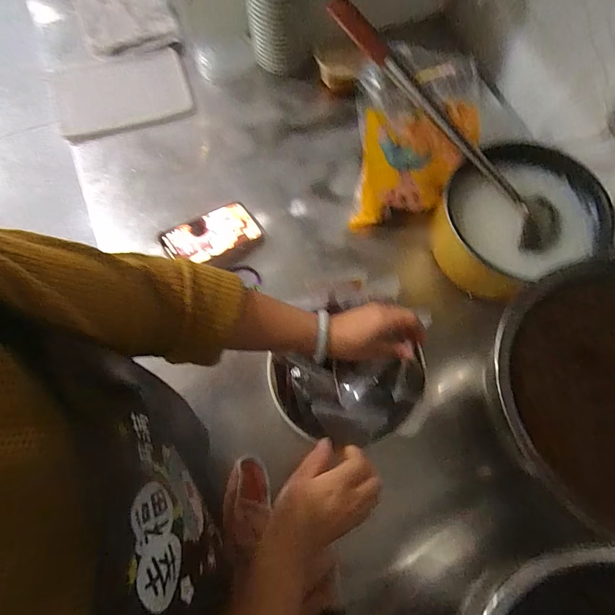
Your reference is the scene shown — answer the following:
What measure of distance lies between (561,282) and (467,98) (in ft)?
0.912

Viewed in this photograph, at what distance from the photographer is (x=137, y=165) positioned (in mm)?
681

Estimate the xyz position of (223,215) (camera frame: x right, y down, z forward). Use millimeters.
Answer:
(-141, -153, 623)

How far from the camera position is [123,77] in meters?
0.795

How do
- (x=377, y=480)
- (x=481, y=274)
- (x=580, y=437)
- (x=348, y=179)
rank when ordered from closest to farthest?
(x=377, y=480) → (x=580, y=437) → (x=481, y=274) → (x=348, y=179)

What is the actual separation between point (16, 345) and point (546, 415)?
0.499 meters

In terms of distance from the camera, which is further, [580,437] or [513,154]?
[513,154]

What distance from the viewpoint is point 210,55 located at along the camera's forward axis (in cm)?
73.4

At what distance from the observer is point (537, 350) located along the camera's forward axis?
43.9cm

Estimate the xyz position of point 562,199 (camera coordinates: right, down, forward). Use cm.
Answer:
(37.5, -15.9, 56.8)

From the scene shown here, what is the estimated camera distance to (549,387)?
1.416 ft

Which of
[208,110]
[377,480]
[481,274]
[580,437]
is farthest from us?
[208,110]

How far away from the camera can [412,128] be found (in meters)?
0.559

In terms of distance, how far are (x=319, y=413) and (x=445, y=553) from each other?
44.7 centimetres

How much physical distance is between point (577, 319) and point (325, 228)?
15.27 inches

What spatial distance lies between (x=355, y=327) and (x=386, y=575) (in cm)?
44.2

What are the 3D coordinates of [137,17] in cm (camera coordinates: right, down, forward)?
(-36.6, -62.1, 80.9)

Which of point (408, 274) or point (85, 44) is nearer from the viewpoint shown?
point (408, 274)

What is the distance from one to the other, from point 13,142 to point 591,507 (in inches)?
87.49

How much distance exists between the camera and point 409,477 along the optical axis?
0.602 metres

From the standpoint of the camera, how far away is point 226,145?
0.711 m

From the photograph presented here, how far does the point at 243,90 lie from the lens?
2.437 feet
